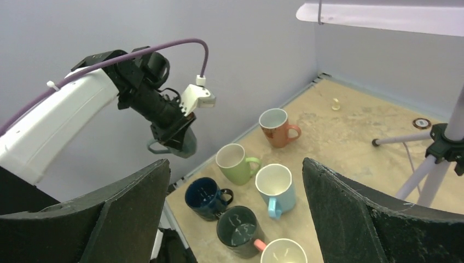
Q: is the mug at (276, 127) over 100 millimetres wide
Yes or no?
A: No.
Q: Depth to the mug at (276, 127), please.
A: ~644 millimetres.
